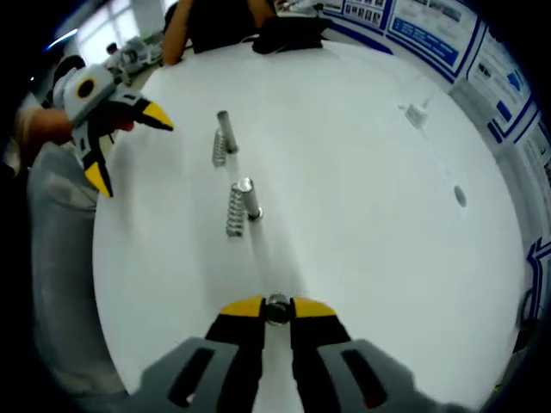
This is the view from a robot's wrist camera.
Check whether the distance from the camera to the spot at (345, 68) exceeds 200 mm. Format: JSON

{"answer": true}

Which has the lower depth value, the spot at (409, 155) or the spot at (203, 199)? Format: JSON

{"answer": "spot at (203, 199)"}

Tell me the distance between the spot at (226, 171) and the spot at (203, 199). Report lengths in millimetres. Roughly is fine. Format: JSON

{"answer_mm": 41}

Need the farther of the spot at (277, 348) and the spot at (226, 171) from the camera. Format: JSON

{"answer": "spot at (226, 171)"}

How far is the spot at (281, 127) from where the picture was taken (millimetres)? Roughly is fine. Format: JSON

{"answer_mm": 222}

